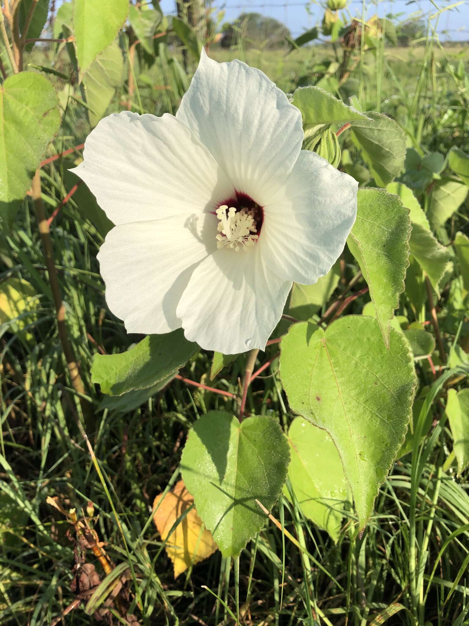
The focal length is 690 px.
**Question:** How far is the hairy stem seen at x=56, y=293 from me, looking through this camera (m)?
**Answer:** about 0.467 metres

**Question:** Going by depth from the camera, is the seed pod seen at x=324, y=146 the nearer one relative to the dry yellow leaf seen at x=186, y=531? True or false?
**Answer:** true

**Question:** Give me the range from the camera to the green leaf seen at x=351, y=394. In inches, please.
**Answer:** about 13.9 inches

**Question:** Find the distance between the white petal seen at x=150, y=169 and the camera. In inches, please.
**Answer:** about 13.9 inches

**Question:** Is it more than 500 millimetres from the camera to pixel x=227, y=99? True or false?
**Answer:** false

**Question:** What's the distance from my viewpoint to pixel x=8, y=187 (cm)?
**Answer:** about 36.3 centimetres

